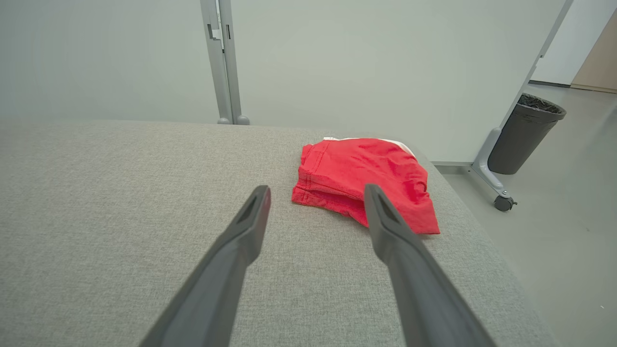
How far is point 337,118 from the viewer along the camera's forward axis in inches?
31.37

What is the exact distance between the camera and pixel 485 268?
0.241 meters

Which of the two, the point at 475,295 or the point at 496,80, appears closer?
the point at 475,295

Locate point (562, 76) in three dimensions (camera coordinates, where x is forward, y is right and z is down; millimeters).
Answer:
(2399, 2714, -1026)

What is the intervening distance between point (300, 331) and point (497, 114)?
99.7 centimetres

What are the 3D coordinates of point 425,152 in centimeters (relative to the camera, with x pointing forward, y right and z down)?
(91.1, 44.9, -7.5)

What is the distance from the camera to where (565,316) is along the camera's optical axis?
22.04 inches

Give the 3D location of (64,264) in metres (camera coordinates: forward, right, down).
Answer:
(0.200, -0.217, 0.083)

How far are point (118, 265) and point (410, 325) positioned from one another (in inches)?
9.70

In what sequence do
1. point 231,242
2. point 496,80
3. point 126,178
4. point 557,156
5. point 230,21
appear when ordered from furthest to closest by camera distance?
1. point 557,156
2. point 496,80
3. point 230,21
4. point 126,178
5. point 231,242

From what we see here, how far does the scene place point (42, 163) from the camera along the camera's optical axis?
306 mm

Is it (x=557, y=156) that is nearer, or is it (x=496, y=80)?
(x=496, y=80)

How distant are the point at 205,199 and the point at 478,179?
3.647 ft

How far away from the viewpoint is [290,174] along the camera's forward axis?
1.072ft

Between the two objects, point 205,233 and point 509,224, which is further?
point 509,224

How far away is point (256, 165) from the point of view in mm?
337

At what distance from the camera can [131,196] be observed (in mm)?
268

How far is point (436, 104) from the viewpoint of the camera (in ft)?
2.593

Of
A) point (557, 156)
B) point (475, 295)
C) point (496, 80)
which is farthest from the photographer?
point (557, 156)

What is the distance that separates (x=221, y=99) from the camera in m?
0.724

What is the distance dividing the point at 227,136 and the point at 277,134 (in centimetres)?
8.7

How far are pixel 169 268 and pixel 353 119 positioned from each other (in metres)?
0.705

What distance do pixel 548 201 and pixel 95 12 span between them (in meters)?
1.626
